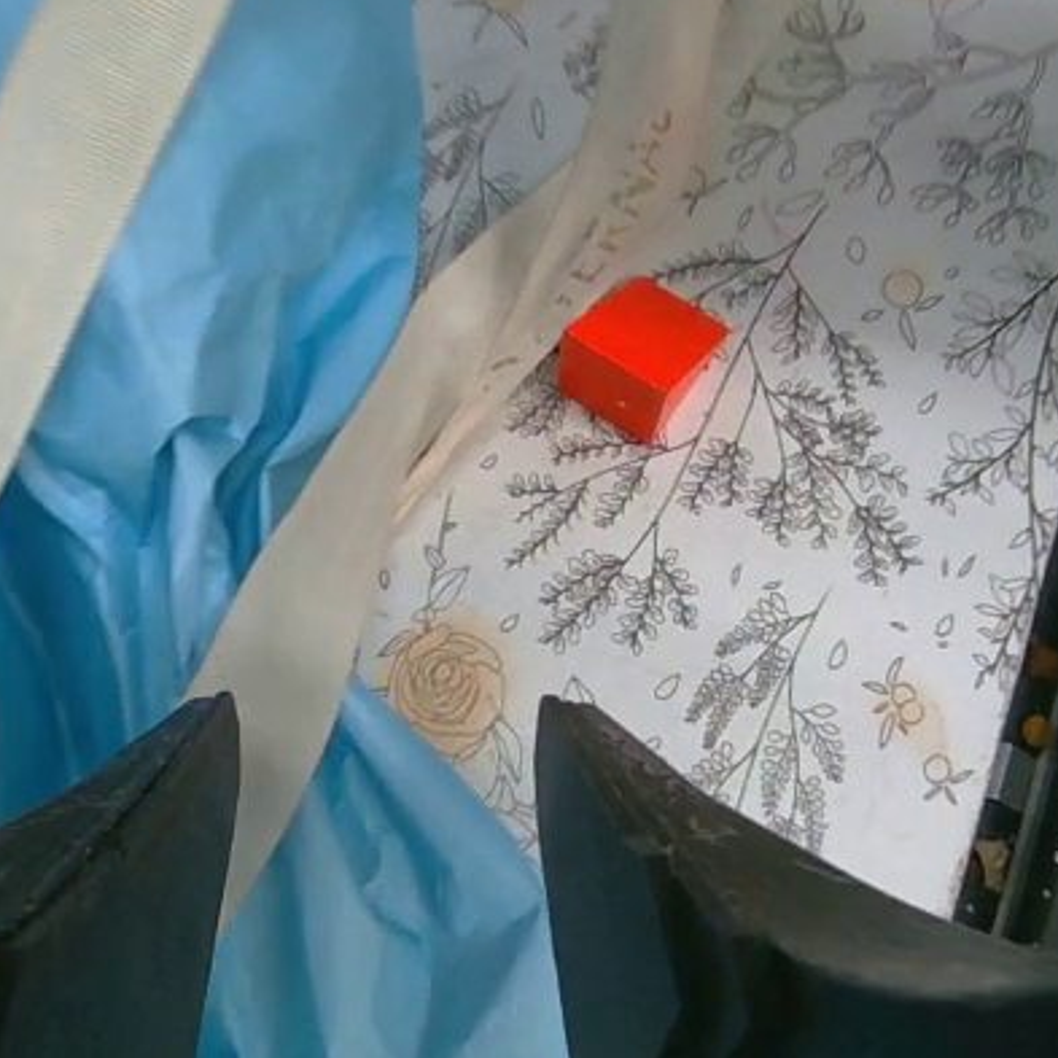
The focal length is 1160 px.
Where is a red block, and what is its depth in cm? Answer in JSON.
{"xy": [644, 340], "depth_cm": 24.1}
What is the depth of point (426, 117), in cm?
28.5
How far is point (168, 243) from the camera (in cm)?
18.4
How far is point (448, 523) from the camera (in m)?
0.26
